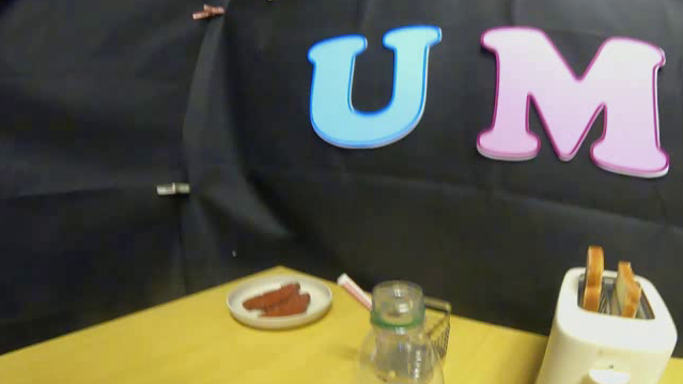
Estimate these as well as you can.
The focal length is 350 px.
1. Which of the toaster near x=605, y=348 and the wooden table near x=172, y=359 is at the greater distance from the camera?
the wooden table
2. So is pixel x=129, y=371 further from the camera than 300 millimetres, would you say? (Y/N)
Y
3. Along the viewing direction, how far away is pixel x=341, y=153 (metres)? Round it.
0.75 metres
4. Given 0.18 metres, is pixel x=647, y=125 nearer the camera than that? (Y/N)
N
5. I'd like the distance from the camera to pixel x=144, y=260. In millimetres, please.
970 millimetres
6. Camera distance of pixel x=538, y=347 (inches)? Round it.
17 inches
